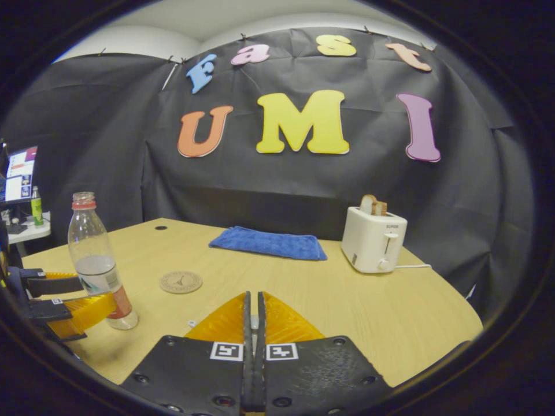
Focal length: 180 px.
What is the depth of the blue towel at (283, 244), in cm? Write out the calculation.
Actual size ≈ 34.8 cm
Opposite edges: (218, 236), (323, 249)
Size in pixels = √((323 − 218)² + (249 − 236)²) = 106 px
Depth = focal length × actual size / size in pixels = 180 × 34.8 / 106 = 59.1 cm
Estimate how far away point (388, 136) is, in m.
0.449
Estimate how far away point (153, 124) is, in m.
0.902
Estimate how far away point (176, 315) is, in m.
0.235
